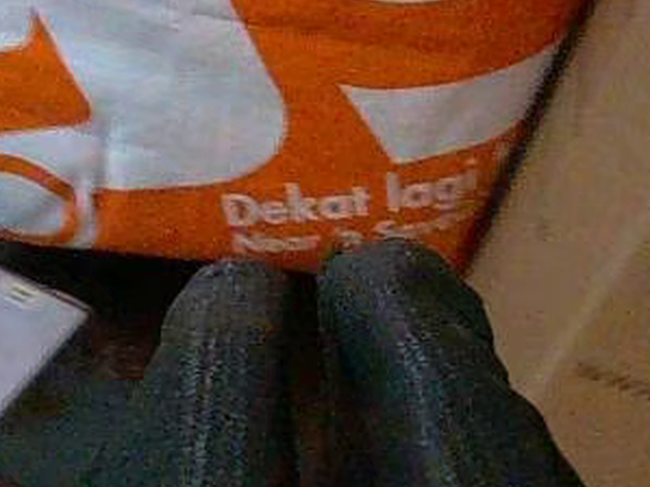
**Which one is deeper in the image, the surface at 398,111 or the surface at 579,383?**
the surface at 398,111

**If I'm looking through this camera, how far away is the surface at 331,238 in millimeters?**
359 mm

**The surface at 164,359 closer than 130 mm to the lens? Answer yes or no.**
yes

**Identify the one closer to the camera: the surface at 403,407 or the surface at 183,181.**
the surface at 403,407

**What depth would a depth sensor at the camera report for the surface at 551,248 in millimeters?**
270 mm

